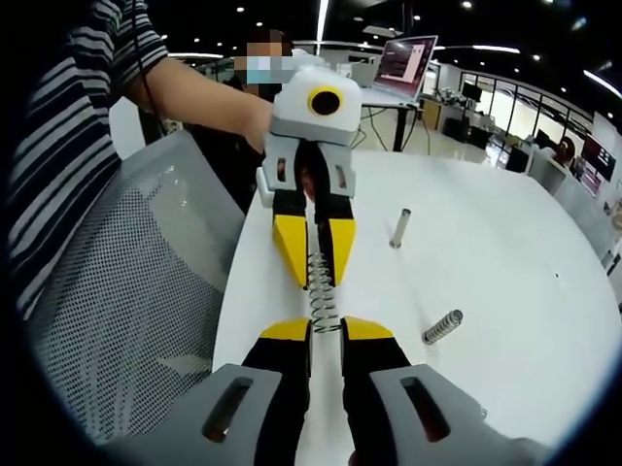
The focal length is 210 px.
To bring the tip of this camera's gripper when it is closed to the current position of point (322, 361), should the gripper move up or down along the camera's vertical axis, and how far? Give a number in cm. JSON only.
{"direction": "down", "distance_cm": 5.8}

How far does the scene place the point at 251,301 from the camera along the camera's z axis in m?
0.21

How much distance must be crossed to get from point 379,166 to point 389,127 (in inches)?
133.08

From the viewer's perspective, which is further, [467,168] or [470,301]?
[467,168]

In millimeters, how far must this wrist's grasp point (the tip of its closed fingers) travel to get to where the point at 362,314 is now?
86

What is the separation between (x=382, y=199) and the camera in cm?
35.7

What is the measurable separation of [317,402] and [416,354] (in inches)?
4.08

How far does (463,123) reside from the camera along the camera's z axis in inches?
133.01

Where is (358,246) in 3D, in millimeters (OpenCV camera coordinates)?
(52, 20, 271)

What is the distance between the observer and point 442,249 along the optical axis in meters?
0.26

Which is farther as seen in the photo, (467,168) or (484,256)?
(467,168)

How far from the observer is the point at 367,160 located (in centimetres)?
49.2

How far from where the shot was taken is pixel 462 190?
40.3cm

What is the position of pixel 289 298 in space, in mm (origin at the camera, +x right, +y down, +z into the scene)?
(-32, 73, 211)

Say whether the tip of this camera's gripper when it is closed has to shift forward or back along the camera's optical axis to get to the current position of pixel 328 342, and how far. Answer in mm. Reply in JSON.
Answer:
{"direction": "forward", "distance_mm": 49}

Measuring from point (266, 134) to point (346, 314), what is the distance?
7.41 inches

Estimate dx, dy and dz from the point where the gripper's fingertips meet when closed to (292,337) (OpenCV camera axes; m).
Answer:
(-0.017, -0.013, -0.040)

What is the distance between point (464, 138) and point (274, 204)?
17.149ft

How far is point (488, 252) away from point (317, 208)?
0.30 metres

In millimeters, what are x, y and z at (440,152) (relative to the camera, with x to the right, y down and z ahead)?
(2013, -1291, 2809)

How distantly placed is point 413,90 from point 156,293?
0.71 m

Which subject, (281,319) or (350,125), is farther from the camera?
(281,319)

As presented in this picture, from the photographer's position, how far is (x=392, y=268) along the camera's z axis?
24.1cm

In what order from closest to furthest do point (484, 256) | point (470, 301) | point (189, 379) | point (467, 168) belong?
point (189, 379)
point (470, 301)
point (484, 256)
point (467, 168)

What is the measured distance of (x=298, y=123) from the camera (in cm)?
15.1

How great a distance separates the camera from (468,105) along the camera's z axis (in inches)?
122.36

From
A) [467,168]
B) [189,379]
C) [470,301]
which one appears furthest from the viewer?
[467,168]
